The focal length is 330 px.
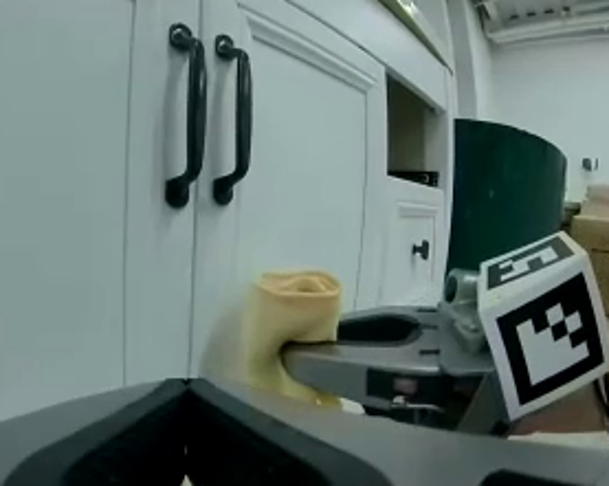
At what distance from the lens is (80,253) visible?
0.154 metres

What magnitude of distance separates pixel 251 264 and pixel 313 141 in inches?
5.29

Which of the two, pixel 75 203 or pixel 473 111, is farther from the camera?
pixel 473 111

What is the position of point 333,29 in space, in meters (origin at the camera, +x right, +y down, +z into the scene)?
(0.043, -0.223, 0.326)

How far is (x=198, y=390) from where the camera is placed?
97mm

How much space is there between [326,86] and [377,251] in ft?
0.704

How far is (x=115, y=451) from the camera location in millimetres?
64

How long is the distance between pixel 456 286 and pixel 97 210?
23.2cm

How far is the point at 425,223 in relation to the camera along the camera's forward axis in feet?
1.932

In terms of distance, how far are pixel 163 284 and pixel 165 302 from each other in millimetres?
13

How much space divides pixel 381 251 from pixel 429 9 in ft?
9.431

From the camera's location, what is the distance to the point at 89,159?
0.494ft

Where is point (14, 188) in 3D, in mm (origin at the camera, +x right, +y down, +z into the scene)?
(-140, -26, 120)

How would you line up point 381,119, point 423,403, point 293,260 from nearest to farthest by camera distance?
point 423,403 < point 293,260 < point 381,119

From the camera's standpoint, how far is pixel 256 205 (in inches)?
10.28

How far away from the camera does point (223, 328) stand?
0.820ft

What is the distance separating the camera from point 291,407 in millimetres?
96

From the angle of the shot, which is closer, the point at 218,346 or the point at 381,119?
the point at 218,346

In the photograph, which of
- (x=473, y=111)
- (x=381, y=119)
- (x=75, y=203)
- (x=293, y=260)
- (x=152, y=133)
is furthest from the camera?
(x=473, y=111)

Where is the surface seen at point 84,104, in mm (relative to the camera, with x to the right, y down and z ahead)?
(-115, -77, 144)

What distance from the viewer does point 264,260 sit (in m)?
0.278

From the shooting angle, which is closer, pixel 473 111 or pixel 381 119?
pixel 381 119

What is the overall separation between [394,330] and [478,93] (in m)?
3.638
